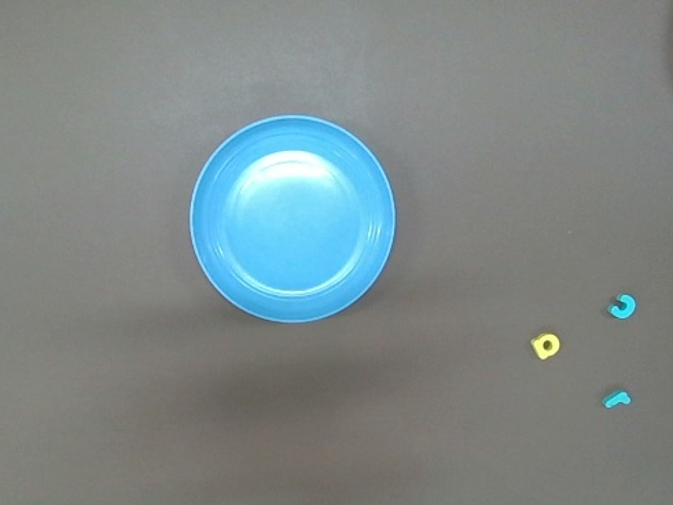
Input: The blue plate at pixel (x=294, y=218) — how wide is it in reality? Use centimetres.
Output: 20.0
